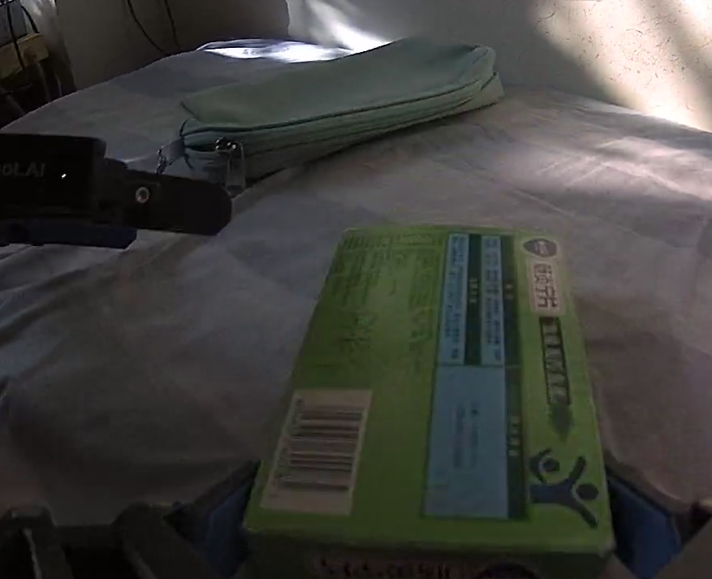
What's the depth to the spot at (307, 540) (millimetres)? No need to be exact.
102

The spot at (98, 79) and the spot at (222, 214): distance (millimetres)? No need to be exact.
674

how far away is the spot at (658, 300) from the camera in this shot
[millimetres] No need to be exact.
210

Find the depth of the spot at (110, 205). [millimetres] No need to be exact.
162

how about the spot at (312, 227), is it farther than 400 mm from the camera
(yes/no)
no

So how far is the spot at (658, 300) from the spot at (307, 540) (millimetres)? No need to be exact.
169

